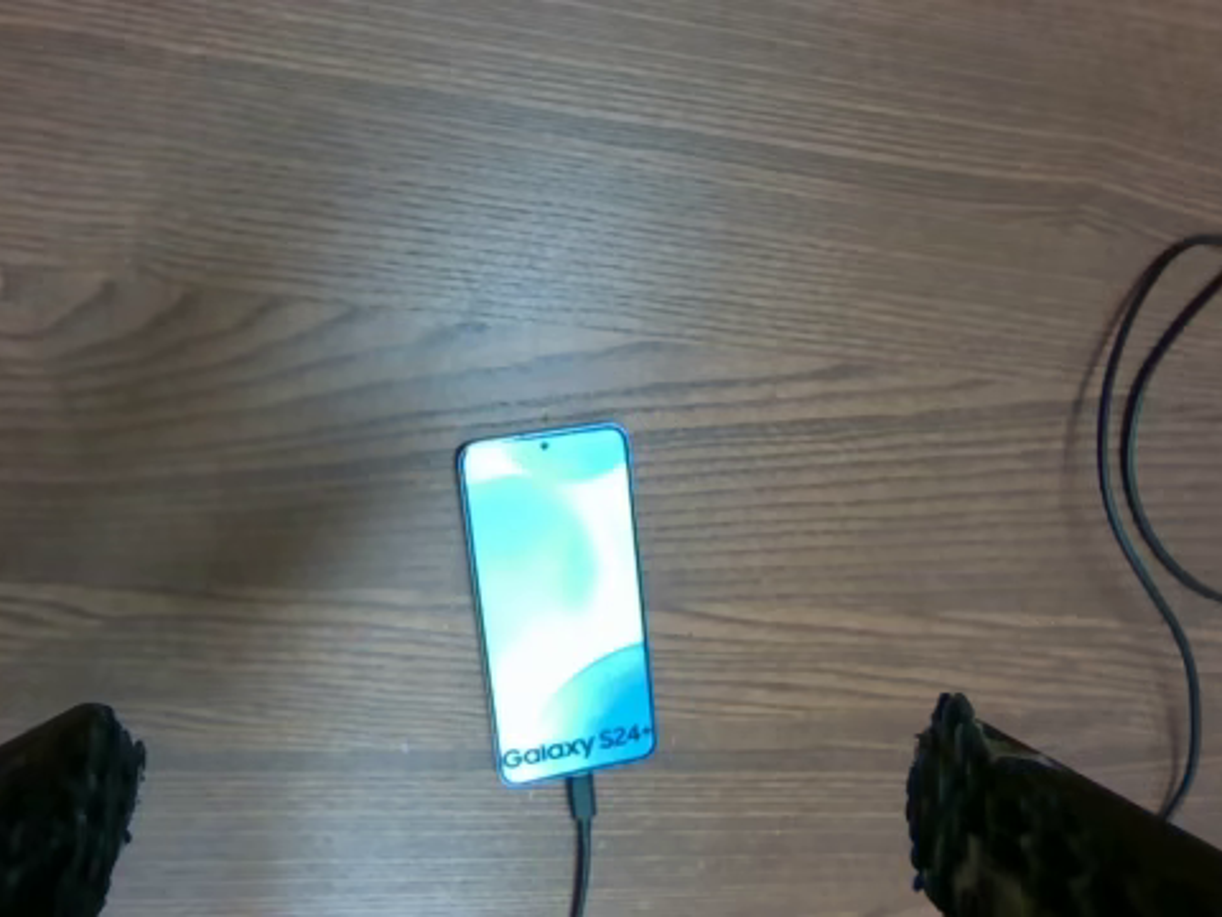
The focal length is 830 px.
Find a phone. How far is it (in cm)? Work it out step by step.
Position in the image: (546, 482)
Edge pixels: (540, 434), (582, 773)
Span in the image = √((582 - 540)² + (773 - 434)²) = 342 px
Real span ≈ 15.8 cm
Distance from the camera = focal length × real span / span in the image = 830 × 15.8 / 342 = 38.3 cm
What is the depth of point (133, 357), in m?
0.329
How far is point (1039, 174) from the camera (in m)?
0.405
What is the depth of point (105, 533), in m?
0.335
